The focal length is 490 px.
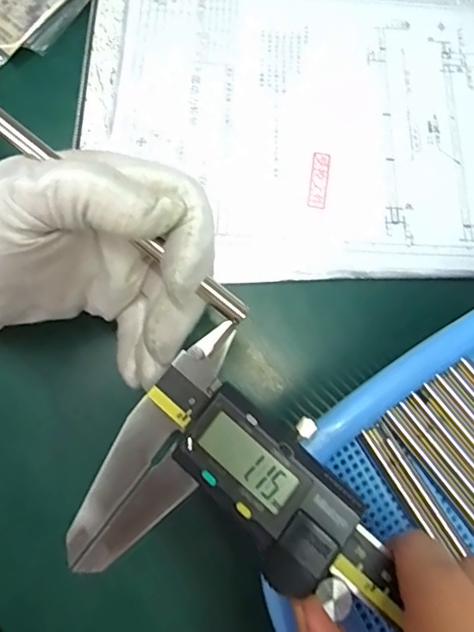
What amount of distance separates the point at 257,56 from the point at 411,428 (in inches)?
8.85

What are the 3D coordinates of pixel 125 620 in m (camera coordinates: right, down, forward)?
(-0.051, 0.133, 0.272)

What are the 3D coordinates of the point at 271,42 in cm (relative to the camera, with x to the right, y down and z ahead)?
(2.1, -17.1, 27.6)

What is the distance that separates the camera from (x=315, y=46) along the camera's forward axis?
27.9cm

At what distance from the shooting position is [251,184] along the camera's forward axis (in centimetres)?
26.8

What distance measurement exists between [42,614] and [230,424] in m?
0.159

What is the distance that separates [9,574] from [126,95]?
0.246 m

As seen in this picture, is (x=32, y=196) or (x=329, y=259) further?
(x=329, y=259)

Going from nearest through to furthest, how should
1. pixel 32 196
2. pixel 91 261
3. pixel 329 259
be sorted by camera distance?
pixel 32 196, pixel 91 261, pixel 329 259

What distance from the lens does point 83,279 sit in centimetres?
20.8

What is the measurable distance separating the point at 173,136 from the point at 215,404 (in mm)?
164

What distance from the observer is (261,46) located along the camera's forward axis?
275 mm

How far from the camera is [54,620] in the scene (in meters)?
0.267

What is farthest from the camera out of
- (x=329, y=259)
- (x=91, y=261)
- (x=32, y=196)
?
(x=329, y=259)

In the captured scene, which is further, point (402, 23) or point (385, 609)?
point (402, 23)

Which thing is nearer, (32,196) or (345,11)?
(32,196)

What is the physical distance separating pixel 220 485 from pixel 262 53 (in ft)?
0.778

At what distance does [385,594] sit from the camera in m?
0.178

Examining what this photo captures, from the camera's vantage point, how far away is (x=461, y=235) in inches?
10.65

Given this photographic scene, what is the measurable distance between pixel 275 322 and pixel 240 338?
0.069 ft

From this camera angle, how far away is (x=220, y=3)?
0.277 metres

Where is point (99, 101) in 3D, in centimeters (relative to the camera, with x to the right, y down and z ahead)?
(-8.4, -13.0, 27.6)

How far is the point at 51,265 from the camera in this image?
184 millimetres
